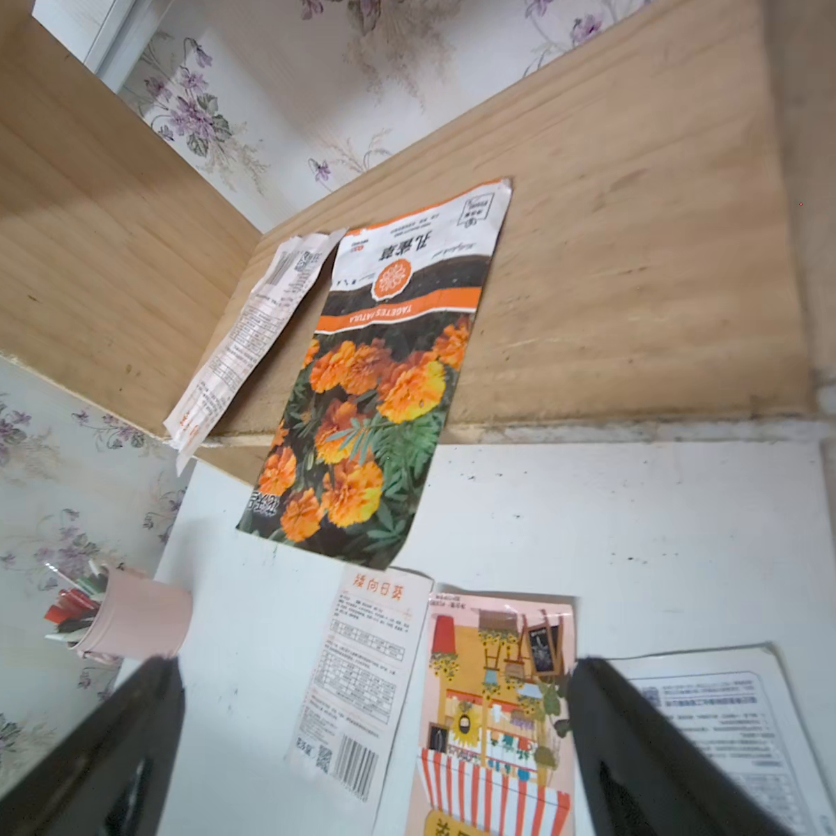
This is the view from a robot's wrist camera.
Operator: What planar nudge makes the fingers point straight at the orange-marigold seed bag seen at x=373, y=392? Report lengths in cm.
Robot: Right 0.2 cm; up 0.5 cm.
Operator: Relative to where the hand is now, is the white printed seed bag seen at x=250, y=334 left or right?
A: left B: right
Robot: A
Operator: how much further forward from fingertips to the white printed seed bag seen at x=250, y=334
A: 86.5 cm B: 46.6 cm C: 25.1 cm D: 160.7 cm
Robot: C
